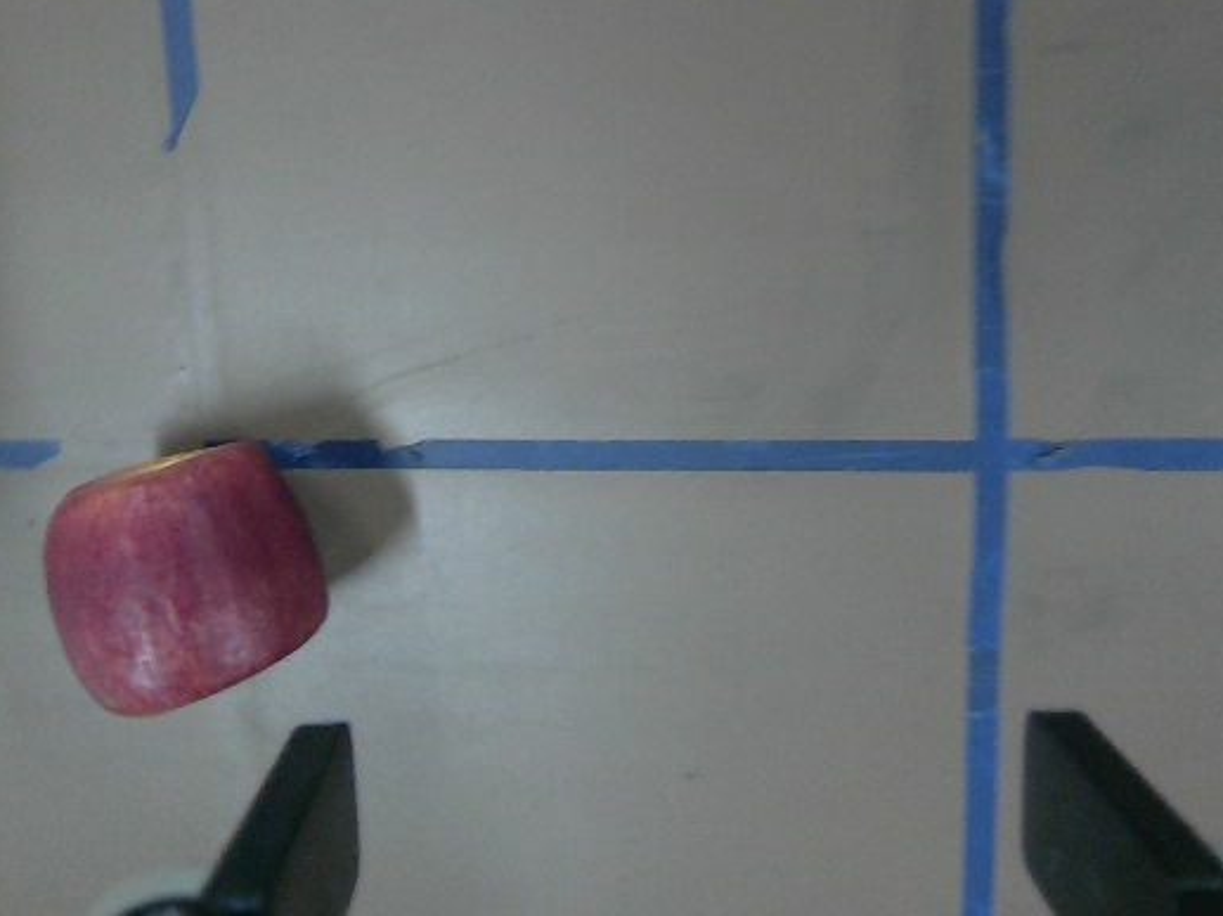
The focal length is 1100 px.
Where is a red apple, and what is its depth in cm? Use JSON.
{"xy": [183, 571], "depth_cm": 30.4}
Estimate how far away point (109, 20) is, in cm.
33.8
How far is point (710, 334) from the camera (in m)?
0.33
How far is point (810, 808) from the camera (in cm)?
35.8
